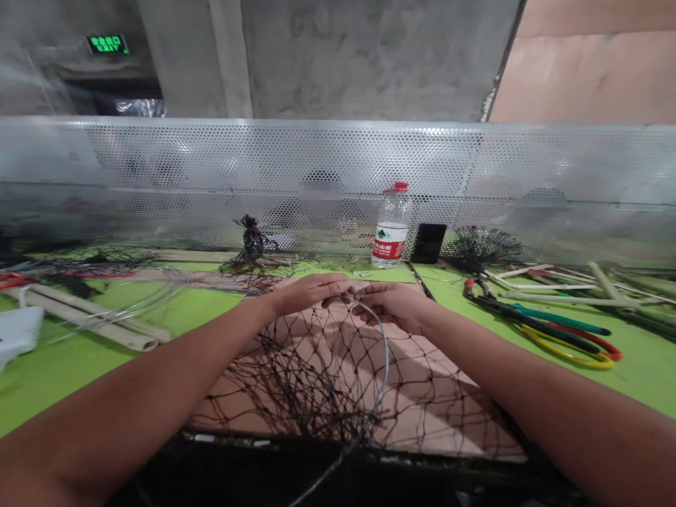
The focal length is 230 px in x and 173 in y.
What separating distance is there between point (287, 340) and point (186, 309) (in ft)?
0.818

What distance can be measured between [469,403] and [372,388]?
113 millimetres

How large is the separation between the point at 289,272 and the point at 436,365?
0.448m

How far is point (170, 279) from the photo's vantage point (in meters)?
0.598

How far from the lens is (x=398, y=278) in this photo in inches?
24.65

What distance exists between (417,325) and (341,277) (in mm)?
137

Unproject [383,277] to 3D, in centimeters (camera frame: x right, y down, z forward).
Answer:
(12.8, 9.0, 63.7)

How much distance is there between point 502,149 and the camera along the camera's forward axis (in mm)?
1381

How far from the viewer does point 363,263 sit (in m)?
0.739

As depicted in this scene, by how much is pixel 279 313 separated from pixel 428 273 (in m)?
0.486

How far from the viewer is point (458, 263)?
67.4cm

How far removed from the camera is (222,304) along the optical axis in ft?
1.568

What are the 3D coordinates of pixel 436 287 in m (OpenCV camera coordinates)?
(0.249, 0.115, 0.568)

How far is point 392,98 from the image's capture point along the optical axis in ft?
6.118

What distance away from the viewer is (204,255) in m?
0.723

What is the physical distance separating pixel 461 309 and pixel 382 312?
22.2cm

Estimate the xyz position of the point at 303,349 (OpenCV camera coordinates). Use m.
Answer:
(-0.053, 0.197, 0.346)

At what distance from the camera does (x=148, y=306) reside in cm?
45.1
